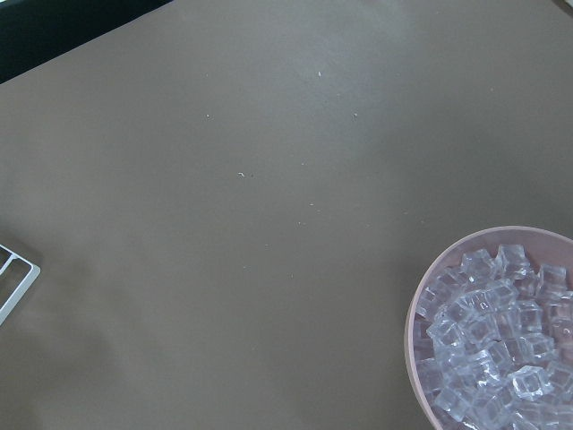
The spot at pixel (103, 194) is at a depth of 448 mm.
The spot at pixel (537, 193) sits 465 mm from the camera.
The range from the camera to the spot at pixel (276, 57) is 520 mm.
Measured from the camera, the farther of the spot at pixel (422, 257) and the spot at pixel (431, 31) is the spot at pixel (431, 31).
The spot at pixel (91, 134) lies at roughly 473 mm from the camera.
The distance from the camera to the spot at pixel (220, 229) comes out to 438 mm.
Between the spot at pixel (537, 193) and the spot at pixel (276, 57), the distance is 345 mm.
